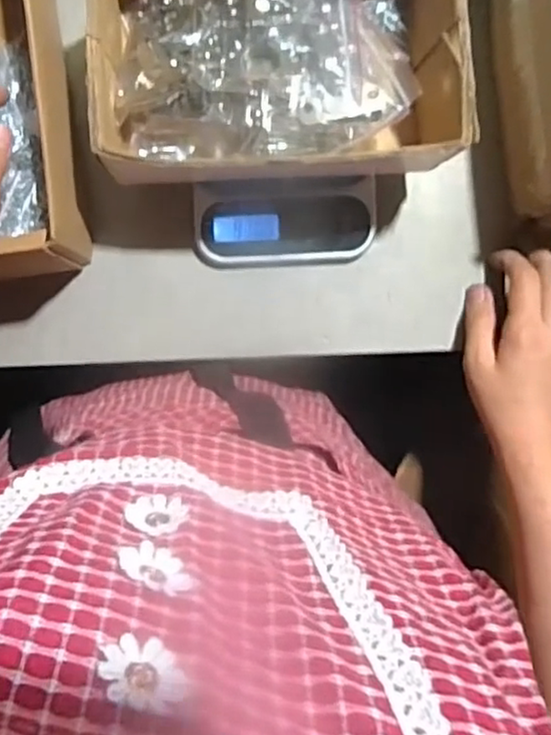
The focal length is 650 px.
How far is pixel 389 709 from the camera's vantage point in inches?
9.48

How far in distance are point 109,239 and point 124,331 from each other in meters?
0.078

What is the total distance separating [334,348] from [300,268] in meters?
0.069

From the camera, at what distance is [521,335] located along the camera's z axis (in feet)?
1.657

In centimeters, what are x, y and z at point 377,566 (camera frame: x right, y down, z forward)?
(3.9, 7.8, 30.7)

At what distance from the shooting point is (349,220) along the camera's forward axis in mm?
523

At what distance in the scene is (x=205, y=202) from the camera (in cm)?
50.9

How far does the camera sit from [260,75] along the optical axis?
43.6 cm

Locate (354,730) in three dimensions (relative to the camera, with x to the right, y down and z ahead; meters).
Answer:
(0.021, 0.107, 0.233)

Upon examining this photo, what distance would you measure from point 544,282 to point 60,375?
415mm

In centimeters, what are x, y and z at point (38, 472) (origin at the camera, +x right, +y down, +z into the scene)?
(-11.4, 4.6, 30.9)

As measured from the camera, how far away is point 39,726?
20.0 cm

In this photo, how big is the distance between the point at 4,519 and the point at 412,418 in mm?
816

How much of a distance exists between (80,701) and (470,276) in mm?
442

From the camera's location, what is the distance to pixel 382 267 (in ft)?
1.778

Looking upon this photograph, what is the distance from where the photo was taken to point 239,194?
509 mm

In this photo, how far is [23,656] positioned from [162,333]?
347mm

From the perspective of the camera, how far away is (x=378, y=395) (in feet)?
3.443
